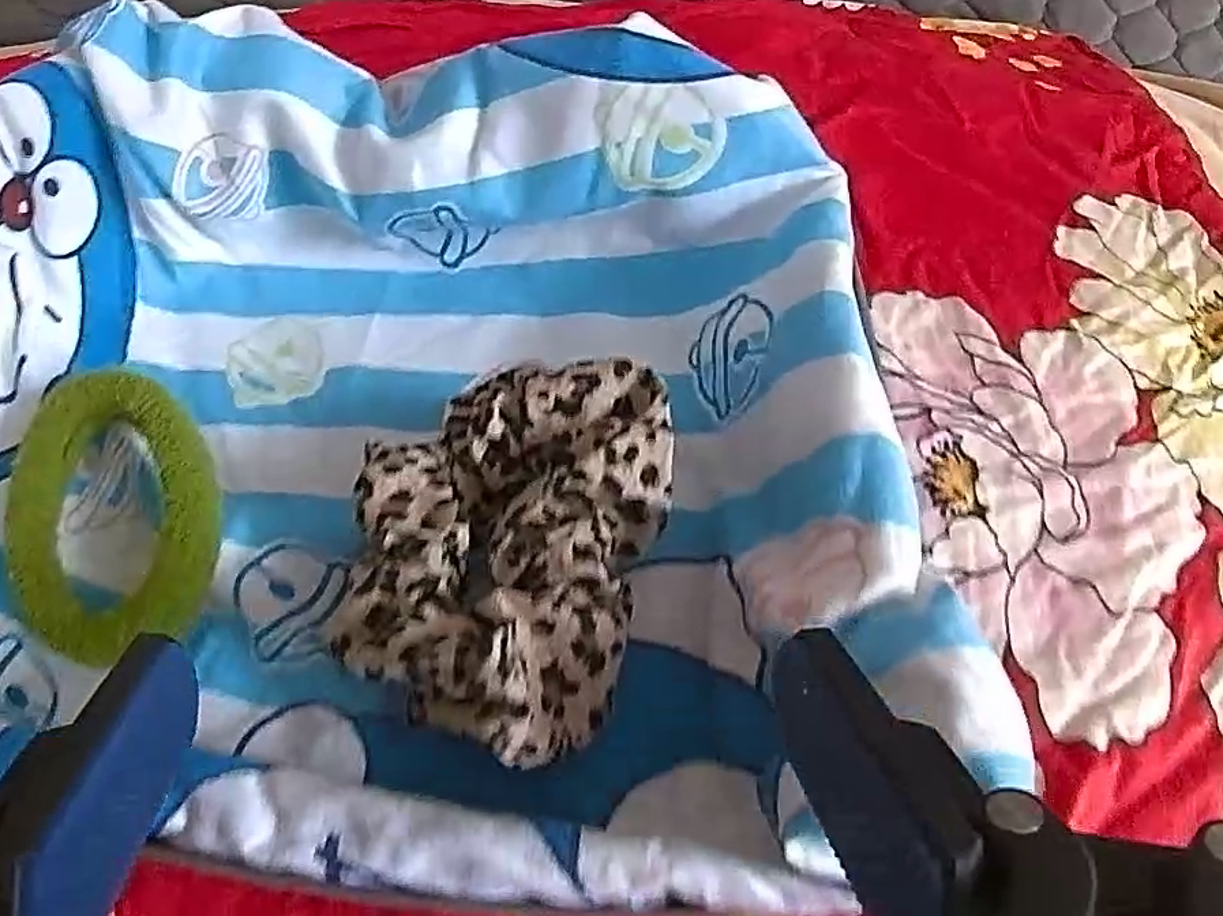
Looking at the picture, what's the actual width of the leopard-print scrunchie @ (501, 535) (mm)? Looks like 65 mm.
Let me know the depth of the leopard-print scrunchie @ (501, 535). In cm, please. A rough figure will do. The leopard-print scrunchie @ (501, 535) sits about 19 cm away.
